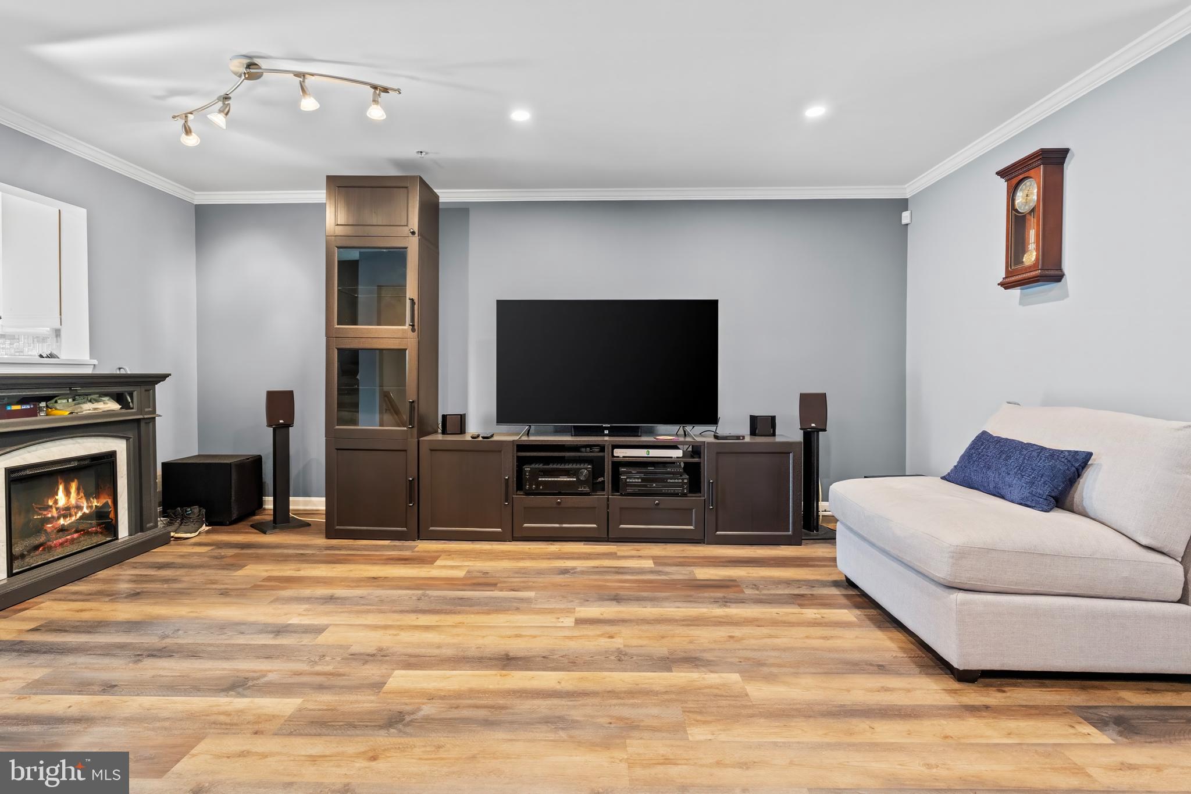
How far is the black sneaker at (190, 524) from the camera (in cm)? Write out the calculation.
Edge pixels: (167, 513), (205, 513)
Actual size across the view ≈ 24.9 cm
Size in pixels = 205 - 167 = 38 px
Focal length ≈ 530 px
Depth = focal length · actual size / size in pixels = 530 · 24.9 / 38 = 347.3 cm
